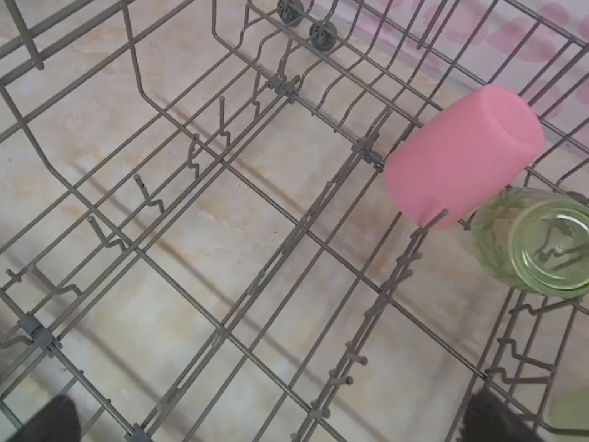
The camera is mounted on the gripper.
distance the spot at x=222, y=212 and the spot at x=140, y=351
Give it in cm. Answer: 13.3 cm
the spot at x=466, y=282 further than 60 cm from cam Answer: No
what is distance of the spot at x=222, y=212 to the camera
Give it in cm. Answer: 40.2 cm
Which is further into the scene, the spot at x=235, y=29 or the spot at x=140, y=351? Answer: The spot at x=235, y=29
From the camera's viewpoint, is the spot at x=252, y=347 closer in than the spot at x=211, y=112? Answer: Yes
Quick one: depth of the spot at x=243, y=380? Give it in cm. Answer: 35.6 cm
